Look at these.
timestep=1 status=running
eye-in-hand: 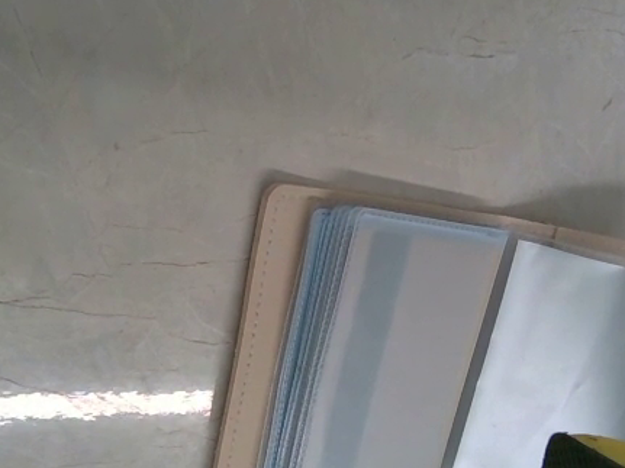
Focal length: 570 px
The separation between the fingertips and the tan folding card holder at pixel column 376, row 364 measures 8.4 cm.
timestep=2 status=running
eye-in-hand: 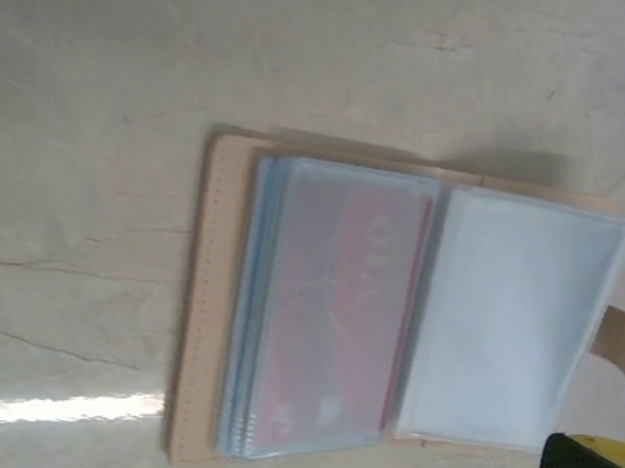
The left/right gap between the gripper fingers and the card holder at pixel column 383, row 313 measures 4.1 cm to the right.
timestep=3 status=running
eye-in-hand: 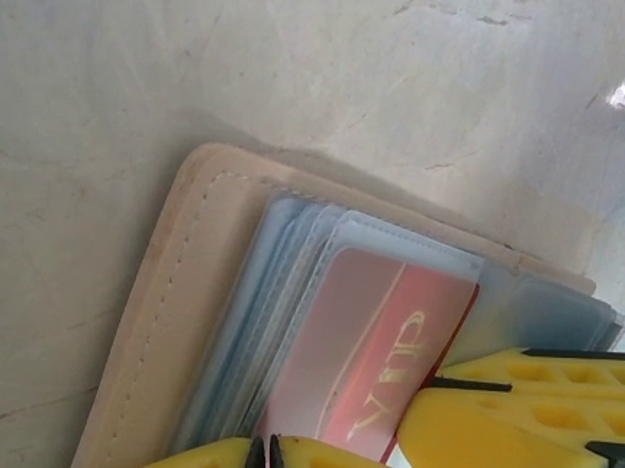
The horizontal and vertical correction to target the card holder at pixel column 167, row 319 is 1.3 cm to the left and 2.9 cm up.
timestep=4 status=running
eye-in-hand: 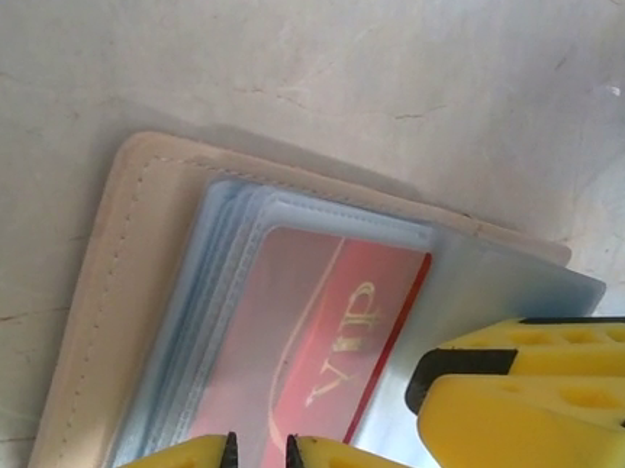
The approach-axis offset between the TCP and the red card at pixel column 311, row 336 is 3.0 cm.
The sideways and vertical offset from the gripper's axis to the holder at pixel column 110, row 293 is 2.4 cm to the left and 2.7 cm up.
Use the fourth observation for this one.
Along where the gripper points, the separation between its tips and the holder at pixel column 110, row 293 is 0.9 cm.
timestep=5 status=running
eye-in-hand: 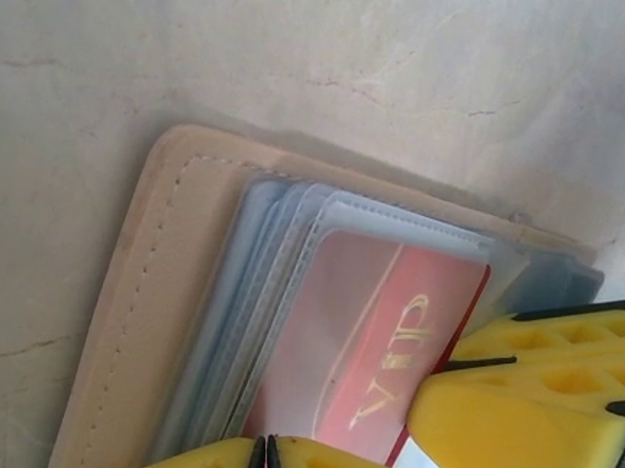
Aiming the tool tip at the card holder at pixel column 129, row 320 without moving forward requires 1.8 cm to the left and 3.1 cm up.
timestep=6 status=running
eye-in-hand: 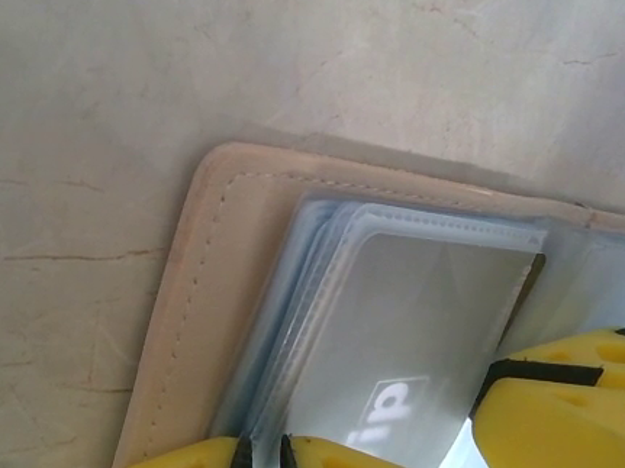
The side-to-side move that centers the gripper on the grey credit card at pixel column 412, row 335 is 2.6 cm to the right.
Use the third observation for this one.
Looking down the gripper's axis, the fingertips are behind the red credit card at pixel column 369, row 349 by 2.1 cm.
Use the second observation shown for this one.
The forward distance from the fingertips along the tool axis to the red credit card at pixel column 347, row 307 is 8.9 cm.
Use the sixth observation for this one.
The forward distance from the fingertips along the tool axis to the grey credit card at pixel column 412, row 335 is 1.6 cm.
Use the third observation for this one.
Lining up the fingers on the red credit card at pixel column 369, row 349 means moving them 2.0 cm to the right and 0.8 cm up.
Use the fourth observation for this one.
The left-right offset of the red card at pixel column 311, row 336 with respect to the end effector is 1.0 cm to the right.
